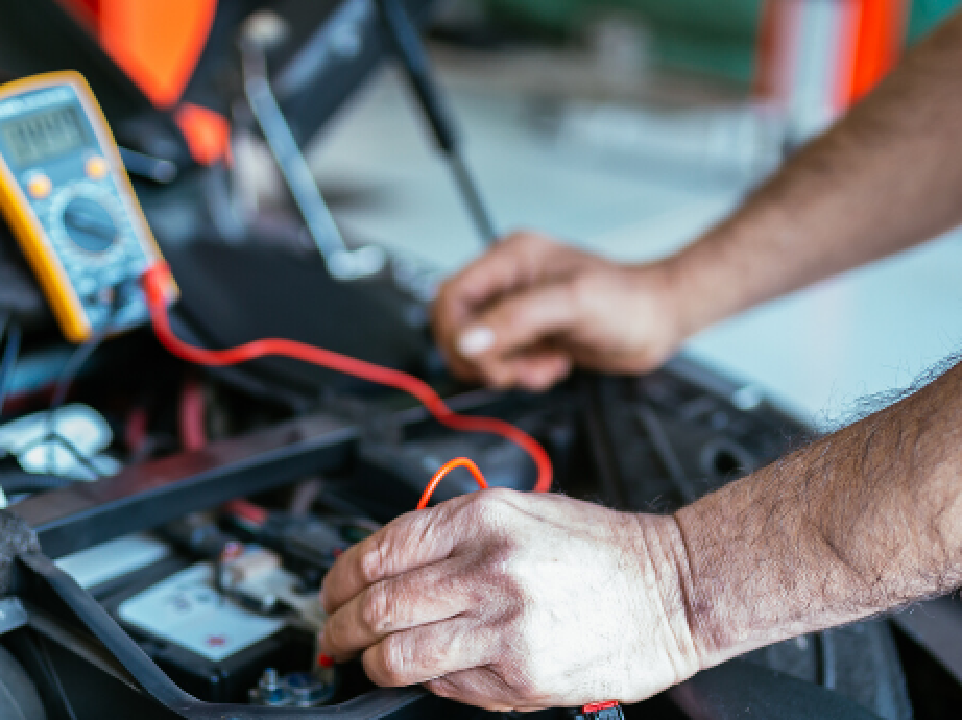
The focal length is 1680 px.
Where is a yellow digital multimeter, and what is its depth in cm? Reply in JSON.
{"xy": [65, 199], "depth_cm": 98.2}
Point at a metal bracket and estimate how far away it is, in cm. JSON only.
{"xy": [293, 157], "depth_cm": 121.8}
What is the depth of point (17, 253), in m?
0.979
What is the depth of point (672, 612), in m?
0.735
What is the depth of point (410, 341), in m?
1.061
